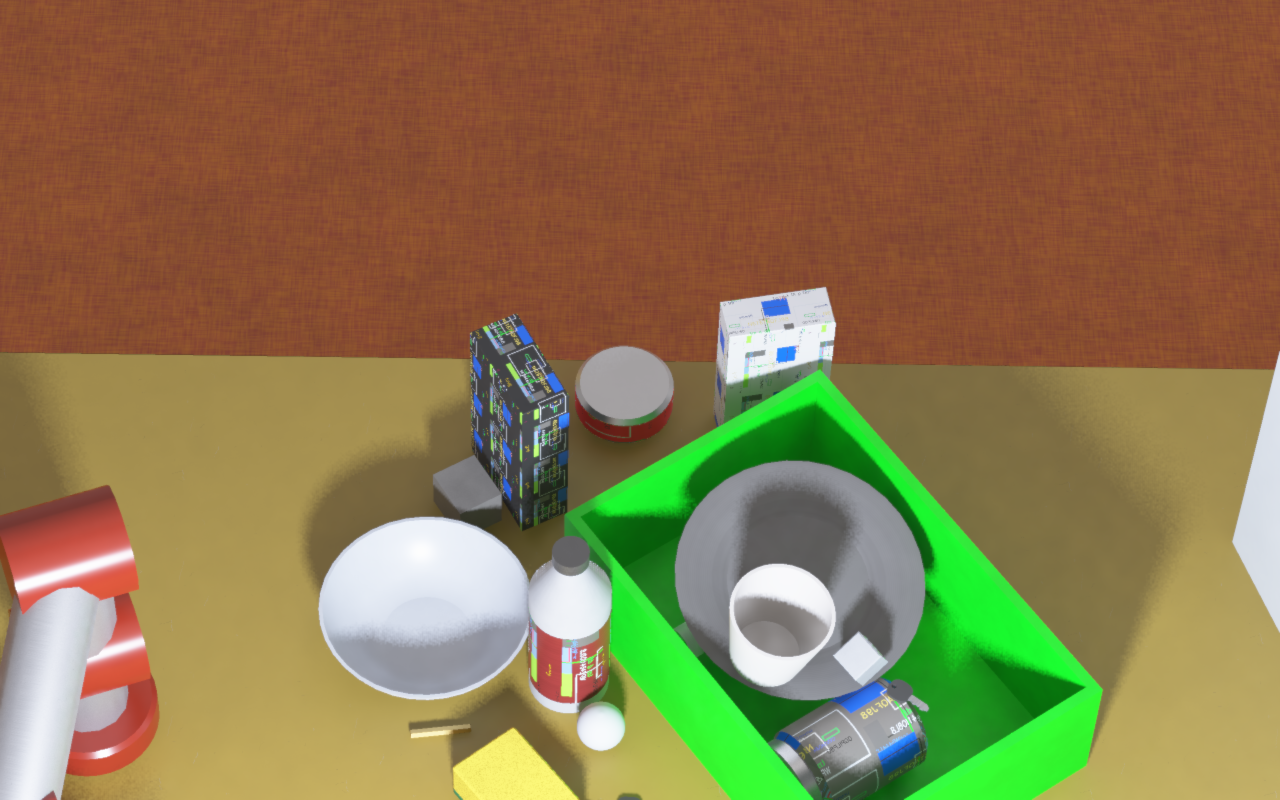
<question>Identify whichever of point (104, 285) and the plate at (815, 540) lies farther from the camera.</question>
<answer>point (104, 285)</answer>
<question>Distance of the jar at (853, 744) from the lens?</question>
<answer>around 3.42 m</answer>
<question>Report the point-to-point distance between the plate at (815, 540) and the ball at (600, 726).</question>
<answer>around 0.23 m</answer>
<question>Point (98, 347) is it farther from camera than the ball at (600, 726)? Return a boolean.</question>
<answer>true</answer>
